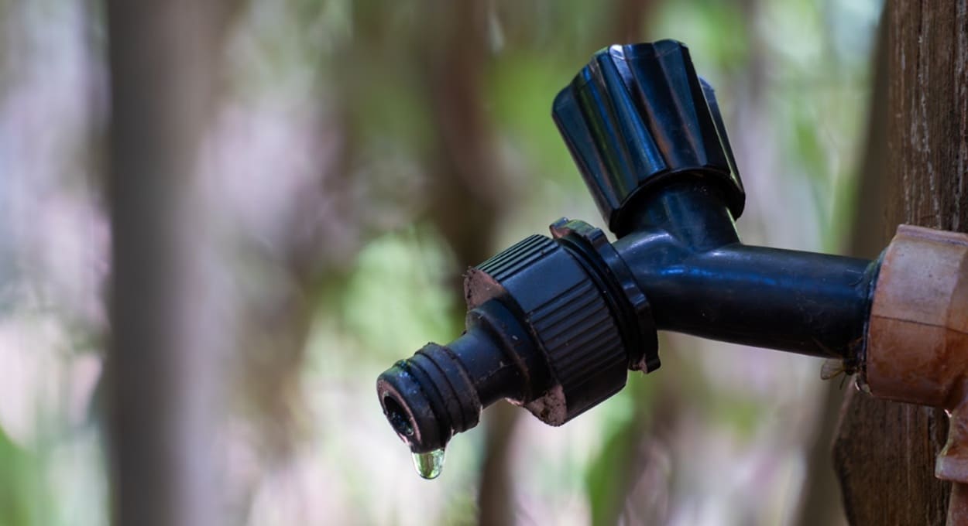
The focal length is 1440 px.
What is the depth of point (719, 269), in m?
0.28
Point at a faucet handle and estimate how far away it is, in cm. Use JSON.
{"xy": [645, 127], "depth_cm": 29.0}
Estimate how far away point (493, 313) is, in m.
0.27
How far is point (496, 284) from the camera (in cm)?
26.9
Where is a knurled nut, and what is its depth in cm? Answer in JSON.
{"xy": [557, 322], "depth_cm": 26.5}
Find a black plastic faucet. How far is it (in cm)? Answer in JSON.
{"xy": [636, 277], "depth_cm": 27.7}
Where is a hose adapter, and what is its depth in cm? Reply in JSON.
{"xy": [527, 339], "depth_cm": 26.6}
